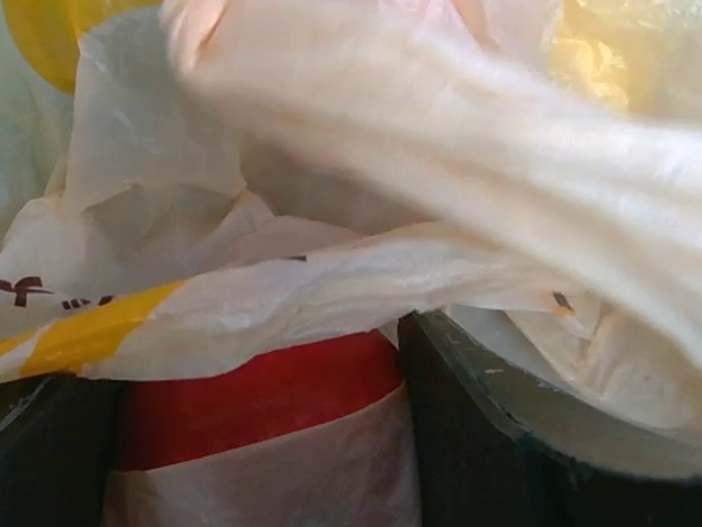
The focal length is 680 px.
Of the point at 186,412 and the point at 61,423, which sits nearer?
the point at 61,423

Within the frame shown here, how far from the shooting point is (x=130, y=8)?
123 mm

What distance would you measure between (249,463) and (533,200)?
66 millimetres

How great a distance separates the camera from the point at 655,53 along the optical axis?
17.9 centimetres

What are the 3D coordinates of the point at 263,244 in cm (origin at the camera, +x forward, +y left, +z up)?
(13.1, 1.7, 0.4)

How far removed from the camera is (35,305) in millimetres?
130

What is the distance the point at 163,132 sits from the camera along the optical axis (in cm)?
12.7

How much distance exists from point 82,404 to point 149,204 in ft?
0.148

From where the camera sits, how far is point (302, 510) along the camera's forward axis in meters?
0.122

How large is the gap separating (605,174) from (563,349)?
0.042 meters

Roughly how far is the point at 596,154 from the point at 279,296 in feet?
0.187

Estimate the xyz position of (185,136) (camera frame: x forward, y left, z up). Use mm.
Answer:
(127, 32, 24)

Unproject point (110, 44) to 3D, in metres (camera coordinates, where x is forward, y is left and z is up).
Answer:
(0.124, 0.046, 0.042)

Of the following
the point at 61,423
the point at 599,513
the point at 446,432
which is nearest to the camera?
the point at 599,513

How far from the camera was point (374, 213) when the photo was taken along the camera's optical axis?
13.0 centimetres

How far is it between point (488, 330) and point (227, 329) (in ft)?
0.190

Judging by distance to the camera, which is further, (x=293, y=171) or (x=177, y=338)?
(x=293, y=171)

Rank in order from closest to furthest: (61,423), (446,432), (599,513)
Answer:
(599,513), (61,423), (446,432)

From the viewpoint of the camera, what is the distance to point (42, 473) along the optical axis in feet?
0.290

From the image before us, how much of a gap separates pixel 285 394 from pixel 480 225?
4.5cm

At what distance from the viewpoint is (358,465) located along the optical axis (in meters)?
0.124

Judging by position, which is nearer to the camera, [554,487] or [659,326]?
[554,487]

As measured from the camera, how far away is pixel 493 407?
0.305ft
